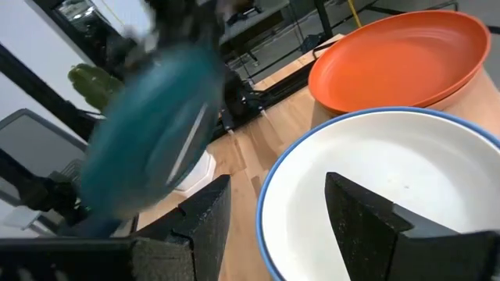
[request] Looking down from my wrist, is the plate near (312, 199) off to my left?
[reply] No.
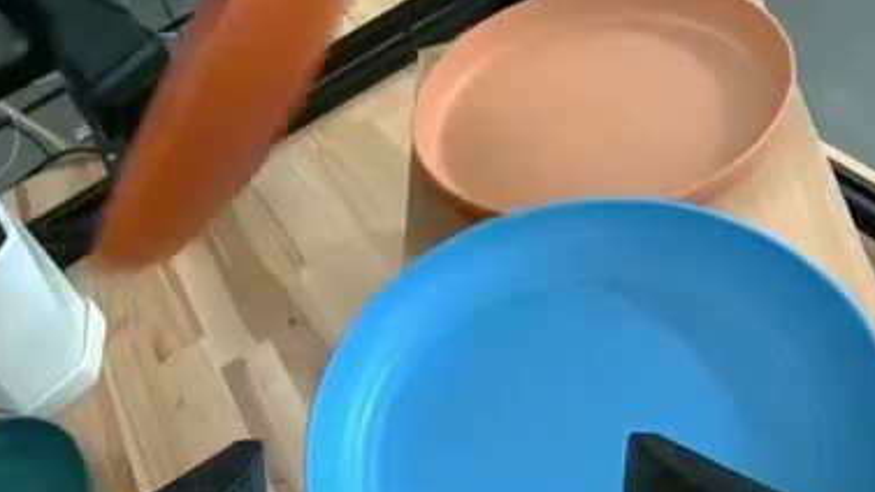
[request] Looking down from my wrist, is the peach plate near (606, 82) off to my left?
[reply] No.
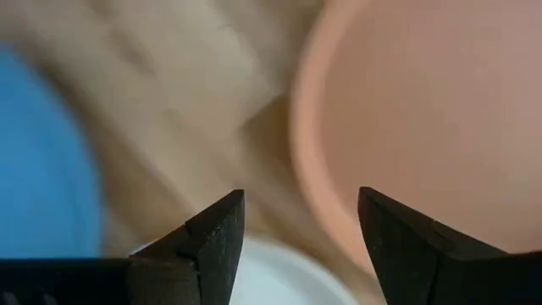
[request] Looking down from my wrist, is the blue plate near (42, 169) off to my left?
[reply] Yes.
